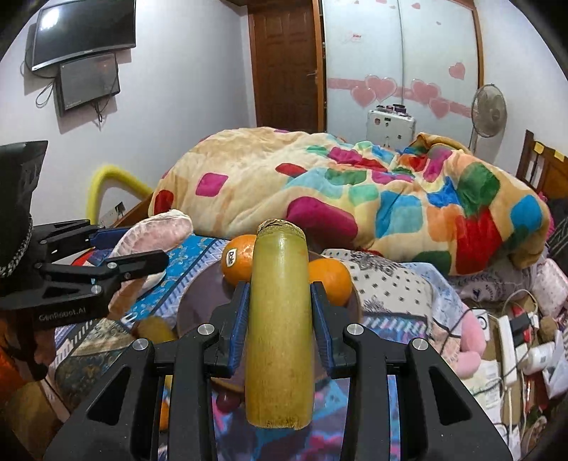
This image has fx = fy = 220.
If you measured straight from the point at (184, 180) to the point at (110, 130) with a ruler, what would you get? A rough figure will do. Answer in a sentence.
The 3D distance between the point at (184, 180) and the point at (110, 130) comes to 86 centimeters.

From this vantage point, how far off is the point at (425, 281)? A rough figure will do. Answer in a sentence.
The estimated depth of the point at (425, 281) from the camera is 27 centimeters.

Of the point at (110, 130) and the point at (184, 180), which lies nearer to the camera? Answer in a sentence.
Of the point at (184, 180) and the point at (110, 130), the one nearer the lens is the point at (184, 180).

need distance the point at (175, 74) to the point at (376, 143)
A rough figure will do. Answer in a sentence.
The direct distance between the point at (175, 74) and the point at (376, 143) works out to 167 centimeters.

